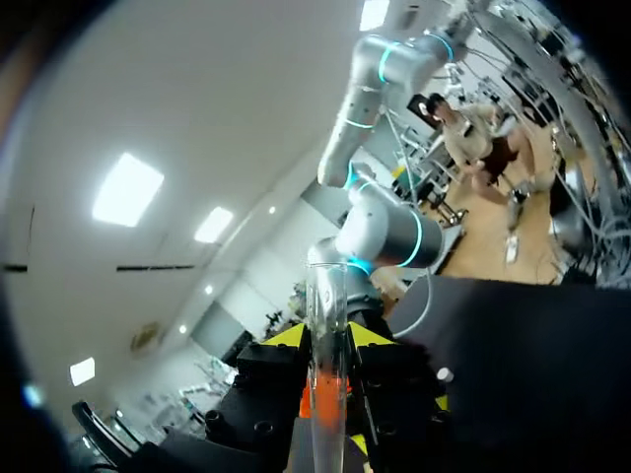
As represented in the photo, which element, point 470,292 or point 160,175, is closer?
point 470,292

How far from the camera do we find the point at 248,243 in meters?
4.671

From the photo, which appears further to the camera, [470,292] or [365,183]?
[365,183]

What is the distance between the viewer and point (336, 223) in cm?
540.4

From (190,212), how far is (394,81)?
2619 millimetres

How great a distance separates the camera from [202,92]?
44.88 inches

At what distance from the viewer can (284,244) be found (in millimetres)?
5224

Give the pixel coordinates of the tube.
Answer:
[327,384]

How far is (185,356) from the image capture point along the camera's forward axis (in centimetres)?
422.3

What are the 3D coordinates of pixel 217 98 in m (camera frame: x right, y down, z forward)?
(-0.969, -1.332, 1.328)

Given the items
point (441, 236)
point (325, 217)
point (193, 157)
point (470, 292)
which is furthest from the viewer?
point (325, 217)

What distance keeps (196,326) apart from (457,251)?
6418 millimetres

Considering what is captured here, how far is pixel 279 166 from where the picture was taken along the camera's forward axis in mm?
3506

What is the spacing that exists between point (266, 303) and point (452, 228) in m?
4.501

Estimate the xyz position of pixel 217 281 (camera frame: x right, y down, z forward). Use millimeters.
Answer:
(-2542, 808, 4403)

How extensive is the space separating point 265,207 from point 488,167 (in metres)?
3.792

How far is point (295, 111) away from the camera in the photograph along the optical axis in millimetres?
2535

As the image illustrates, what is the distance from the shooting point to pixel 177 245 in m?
2.355
